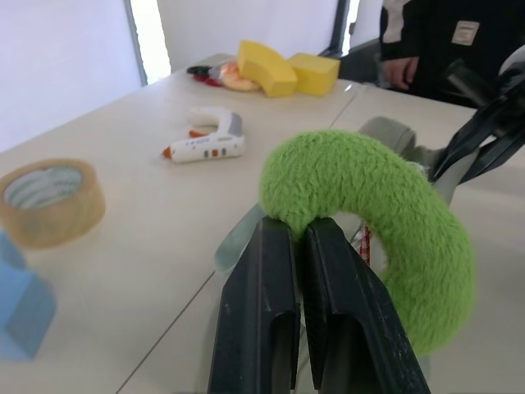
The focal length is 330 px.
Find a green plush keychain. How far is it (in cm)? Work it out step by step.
Pixel: (369, 222)
Opposite edges: (287, 140), (469, 310)
Apparent size = √((469 − 287)² + (310 − 140)²) = 249 px
Physical size ≈ 6.9 cm
Distance = focal length × physical size / apparent size = 330 × 6.9 / 249 = 9.1 cm
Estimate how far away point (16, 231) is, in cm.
31.5
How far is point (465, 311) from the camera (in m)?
0.089
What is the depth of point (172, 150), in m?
0.443
